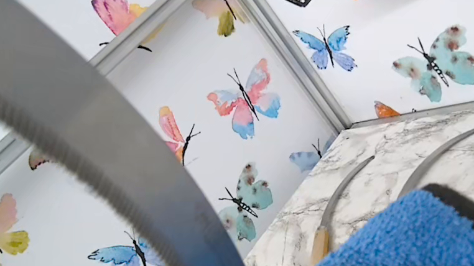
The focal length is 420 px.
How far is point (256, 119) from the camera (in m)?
0.82
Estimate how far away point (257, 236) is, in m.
0.84
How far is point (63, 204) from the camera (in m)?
0.68
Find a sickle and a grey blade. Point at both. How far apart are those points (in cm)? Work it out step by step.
Sickle: pixel (321, 235), depth ≈ 60.2 cm
Grey blade: pixel (430, 160), depth ≈ 57.0 cm
Gap across the image ≈ 17.4 cm
Depth gap = 60.2 - 57.0 = 3.2 cm
Straight-line distance = √(gap across the image² + depth gap²) = √(17.4² + 3.2²) = 17.7 cm
